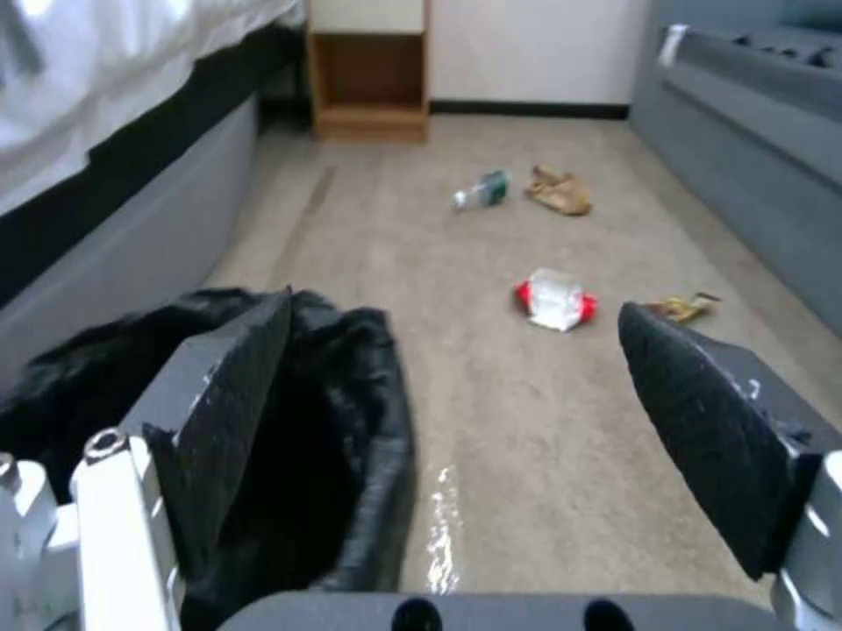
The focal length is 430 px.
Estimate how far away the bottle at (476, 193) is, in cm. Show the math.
Actual size ≈ 15.6 cm
Edge pixels: (454, 201), (509, 183)
Apparent size = √((509 − 454)² + (201 − 183)²) = 58 px
Distance = focal length × actual size ÷ apparent size = 430 × 15.6 ÷ 58 = 115.7 cm
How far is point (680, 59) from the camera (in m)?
1.282
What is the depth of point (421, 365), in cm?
72.0
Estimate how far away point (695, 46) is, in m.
1.210
